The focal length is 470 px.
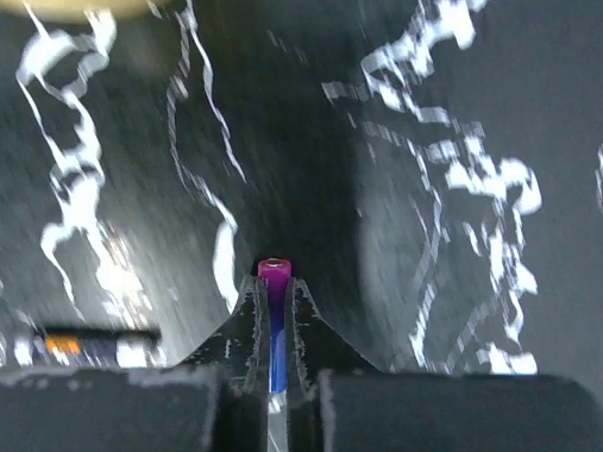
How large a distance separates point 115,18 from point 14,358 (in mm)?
116

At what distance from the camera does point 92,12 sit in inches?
5.20

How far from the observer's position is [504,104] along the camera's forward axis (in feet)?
0.478

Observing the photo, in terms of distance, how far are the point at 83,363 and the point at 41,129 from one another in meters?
0.076

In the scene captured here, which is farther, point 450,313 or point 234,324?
point 450,313

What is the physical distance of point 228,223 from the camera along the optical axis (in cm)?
14.9

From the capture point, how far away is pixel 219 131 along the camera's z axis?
0.467 feet

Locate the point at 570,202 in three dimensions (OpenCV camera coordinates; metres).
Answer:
(0.087, -0.007, 0.153)

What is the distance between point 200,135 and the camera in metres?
0.142

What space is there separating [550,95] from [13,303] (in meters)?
0.185

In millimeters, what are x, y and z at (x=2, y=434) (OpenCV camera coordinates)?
(-20, 14, 31)

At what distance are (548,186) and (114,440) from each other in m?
0.155

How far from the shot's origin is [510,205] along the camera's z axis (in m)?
0.153

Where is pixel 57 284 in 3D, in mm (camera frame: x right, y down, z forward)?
(-80, 19, 150)

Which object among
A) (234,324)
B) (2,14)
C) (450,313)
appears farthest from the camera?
(450,313)

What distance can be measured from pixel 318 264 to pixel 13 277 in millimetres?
100

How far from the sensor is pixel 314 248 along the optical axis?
0.152m

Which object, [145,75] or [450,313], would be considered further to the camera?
[450,313]

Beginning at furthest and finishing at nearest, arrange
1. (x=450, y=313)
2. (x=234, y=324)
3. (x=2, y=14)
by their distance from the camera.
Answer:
(x=450, y=313) → (x=2, y=14) → (x=234, y=324)

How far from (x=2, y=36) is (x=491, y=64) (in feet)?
0.478

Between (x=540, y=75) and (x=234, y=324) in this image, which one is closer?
(x=234, y=324)

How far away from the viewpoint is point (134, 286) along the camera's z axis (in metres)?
0.151

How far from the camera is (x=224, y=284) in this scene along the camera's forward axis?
0.501ft
